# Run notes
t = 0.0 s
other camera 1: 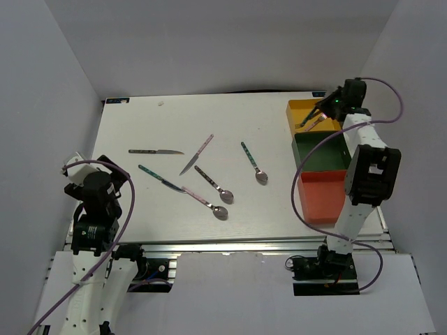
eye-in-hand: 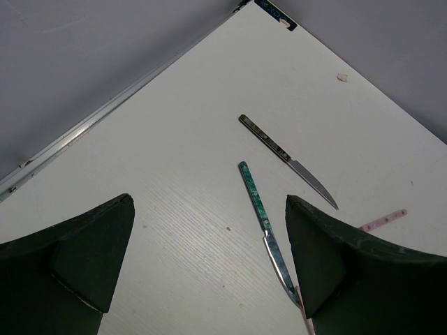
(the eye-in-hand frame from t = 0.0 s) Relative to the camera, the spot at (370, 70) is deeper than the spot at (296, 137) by 0.106 meters.
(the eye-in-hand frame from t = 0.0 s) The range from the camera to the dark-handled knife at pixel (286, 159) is 0.479 meters.
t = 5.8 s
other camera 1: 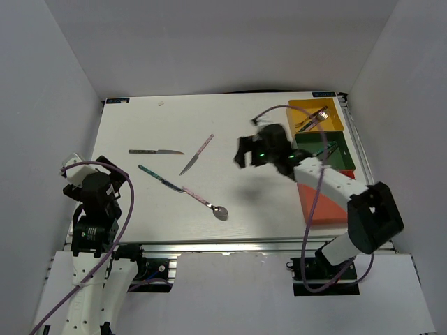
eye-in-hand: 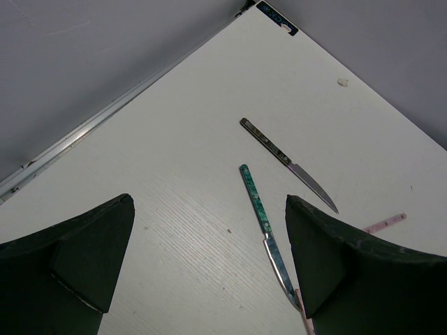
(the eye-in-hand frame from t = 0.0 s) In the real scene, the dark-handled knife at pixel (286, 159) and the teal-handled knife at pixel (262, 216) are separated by 0.117 meters, point to point.
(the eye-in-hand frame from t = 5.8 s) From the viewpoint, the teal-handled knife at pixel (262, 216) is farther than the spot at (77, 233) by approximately 0.336 meters.
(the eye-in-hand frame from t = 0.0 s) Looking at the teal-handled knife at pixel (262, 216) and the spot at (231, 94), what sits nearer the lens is the teal-handled knife at pixel (262, 216).
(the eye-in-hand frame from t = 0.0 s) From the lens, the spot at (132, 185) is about 0.394 meters away.
